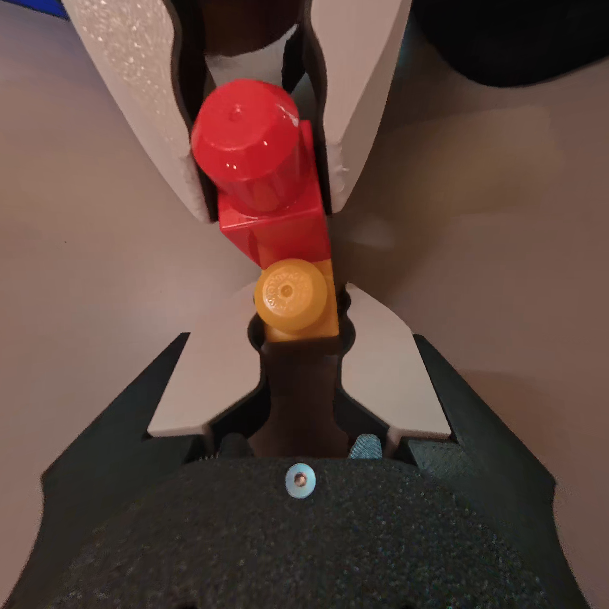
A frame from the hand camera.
| range to the spot at (61, 446) (centimetres) | 13.7 |
| range to the spot at (181, 214) (centimetres) | 16.1 |
| range to the spot at (169, 169) (centimetres) | 7.2 |
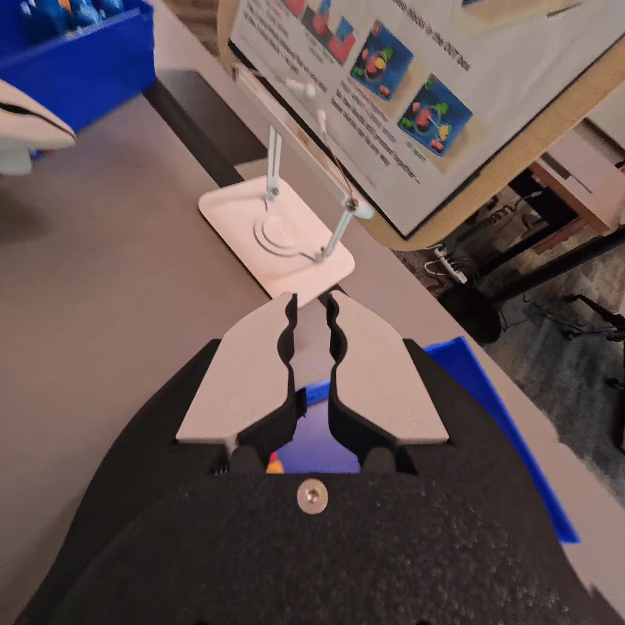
| range to the spot at (184, 19) (centimetres) | 188.2 |
| range to the spot at (99, 187) (centimetres) | 35.1 |
| range to the spot at (580, 363) (centimetres) | 168.9 |
